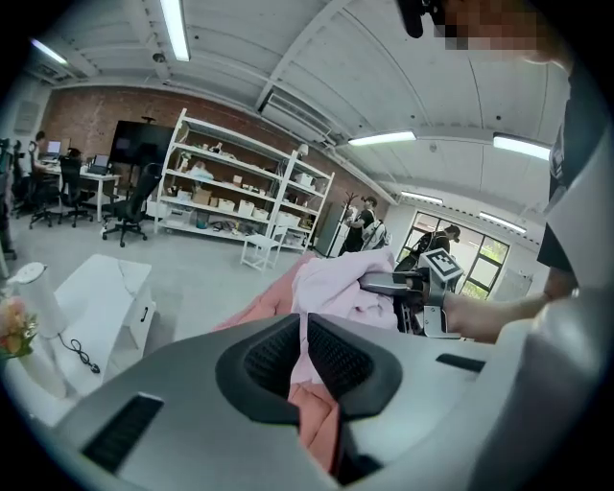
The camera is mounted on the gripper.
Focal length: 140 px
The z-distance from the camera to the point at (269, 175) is 271.8 cm.
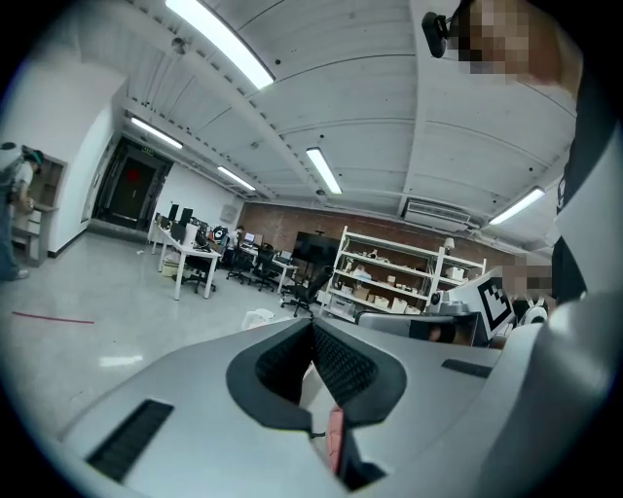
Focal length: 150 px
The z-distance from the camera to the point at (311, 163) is 302.5 cm.
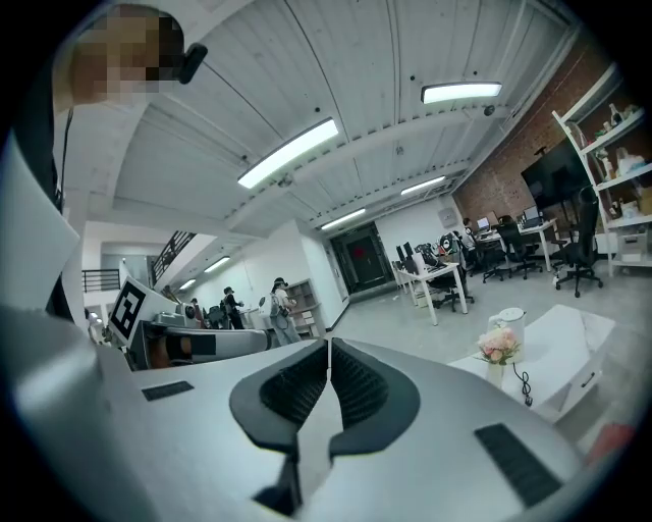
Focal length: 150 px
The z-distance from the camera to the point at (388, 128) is 191.8 cm.
